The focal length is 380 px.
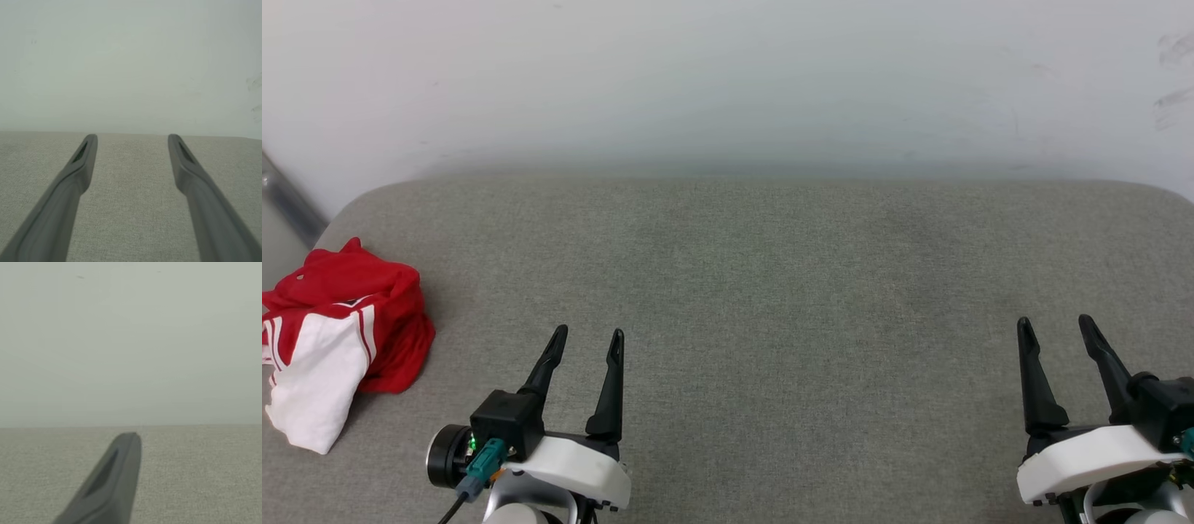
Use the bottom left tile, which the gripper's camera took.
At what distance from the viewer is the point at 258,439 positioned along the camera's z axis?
43.2cm

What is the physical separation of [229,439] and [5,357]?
39.4 cm

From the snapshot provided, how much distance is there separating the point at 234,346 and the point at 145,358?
14.9 centimetres

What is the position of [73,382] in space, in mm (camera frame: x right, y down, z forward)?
(-90, -17, 666)

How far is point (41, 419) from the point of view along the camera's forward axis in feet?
2.29

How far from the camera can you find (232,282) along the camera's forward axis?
22.81 inches

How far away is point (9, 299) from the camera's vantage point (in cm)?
62.7

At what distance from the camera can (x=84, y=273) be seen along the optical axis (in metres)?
0.60

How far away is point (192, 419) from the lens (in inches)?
26.26

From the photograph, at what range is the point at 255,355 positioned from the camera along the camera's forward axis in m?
0.62

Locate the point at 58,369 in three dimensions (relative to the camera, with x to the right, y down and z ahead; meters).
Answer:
(-0.111, -0.037, 0.661)

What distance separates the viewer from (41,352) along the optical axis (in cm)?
65.3

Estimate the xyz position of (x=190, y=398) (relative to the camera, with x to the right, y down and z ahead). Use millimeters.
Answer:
(103, 9, 657)

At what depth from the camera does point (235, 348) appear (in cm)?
61.7
